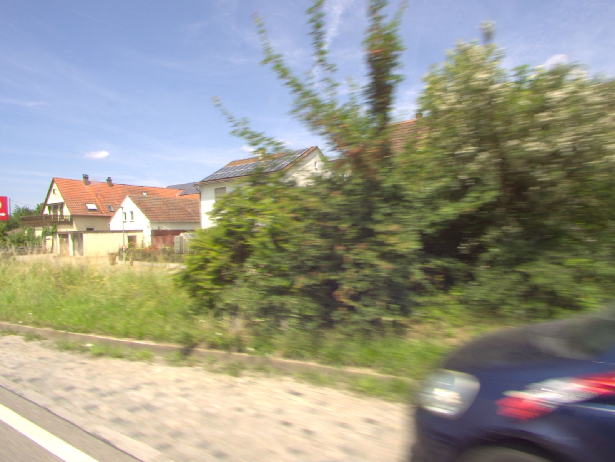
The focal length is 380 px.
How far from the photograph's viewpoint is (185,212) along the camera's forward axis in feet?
154

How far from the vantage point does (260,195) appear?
5.51 m

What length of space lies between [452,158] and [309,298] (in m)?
2.70

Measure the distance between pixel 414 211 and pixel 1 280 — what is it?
973 centimetres

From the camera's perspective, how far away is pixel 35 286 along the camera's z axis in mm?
8606

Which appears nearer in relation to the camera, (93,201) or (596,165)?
(596,165)

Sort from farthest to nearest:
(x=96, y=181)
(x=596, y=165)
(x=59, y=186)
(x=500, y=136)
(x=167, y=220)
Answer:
(x=96, y=181), (x=59, y=186), (x=167, y=220), (x=500, y=136), (x=596, y=165)

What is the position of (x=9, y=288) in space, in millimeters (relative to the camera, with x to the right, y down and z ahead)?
(-6642, 1231, 8788)

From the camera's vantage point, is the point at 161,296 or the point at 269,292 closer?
the point at 269,292

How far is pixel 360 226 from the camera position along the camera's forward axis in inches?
182

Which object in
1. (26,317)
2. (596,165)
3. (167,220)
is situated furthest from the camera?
(167,220)

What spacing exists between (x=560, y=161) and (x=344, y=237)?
9.40 ft

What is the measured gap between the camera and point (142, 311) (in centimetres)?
642

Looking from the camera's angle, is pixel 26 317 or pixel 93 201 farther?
pixel 93 201

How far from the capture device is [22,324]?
21.1ft

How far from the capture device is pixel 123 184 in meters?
58.6

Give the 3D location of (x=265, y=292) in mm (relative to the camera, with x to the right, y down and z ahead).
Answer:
(-577, 806, 5200)

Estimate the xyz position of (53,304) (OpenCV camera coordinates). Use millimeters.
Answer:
(-4727, 1322, 7280)

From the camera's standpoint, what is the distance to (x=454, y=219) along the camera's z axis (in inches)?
183

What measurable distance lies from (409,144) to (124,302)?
5.43m

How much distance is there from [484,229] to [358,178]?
2.48 meters

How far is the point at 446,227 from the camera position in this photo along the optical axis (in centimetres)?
485

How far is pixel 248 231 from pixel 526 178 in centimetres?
398
